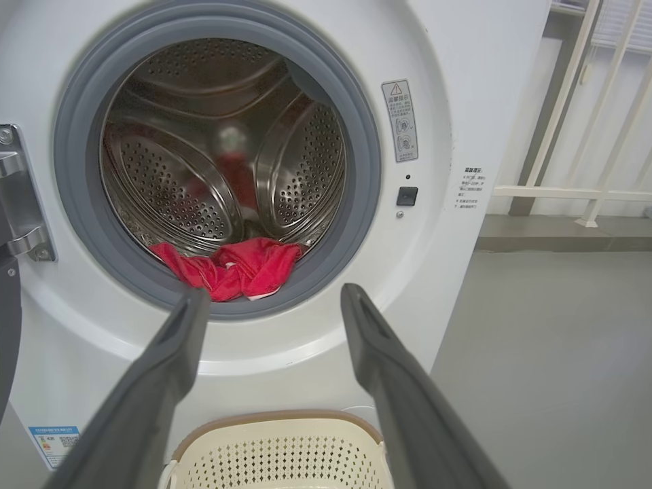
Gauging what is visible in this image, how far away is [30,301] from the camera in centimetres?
31.2

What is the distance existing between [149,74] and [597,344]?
49.52 inches

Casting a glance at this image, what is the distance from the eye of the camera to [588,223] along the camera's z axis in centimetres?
164.0

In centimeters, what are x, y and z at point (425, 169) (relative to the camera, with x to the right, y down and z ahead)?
(10.7, -8.1, 37.8)

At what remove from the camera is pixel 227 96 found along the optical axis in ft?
1.988

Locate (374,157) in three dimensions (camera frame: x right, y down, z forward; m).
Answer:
(0.049, -0.090, 0.356)

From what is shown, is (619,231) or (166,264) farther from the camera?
(619,231)

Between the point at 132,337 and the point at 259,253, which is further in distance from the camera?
the point at 259,253

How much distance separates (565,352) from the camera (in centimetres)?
90.3

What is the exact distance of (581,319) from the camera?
1052 mm

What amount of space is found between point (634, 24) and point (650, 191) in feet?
2.621

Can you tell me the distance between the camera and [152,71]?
0.566 m

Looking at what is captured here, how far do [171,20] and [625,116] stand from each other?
192.0 cm

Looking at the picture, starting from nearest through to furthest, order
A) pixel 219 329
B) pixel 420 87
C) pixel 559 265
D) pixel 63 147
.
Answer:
1. pixel 63 147
2. pixel 420 87
3. pixel 219 329
4. pixel 559 265

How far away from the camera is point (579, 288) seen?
1.229m

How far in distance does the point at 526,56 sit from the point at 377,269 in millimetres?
256

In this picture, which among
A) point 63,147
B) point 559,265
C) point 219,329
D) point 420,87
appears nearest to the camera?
point 63,147

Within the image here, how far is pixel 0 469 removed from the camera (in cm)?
43.1

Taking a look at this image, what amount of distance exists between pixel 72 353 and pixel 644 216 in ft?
7.912

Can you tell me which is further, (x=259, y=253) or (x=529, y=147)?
(x=529, y=147)

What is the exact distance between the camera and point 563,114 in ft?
5.070

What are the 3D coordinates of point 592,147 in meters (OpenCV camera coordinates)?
(1.162, -0.426, 1.572)

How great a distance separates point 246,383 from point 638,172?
2043 mm
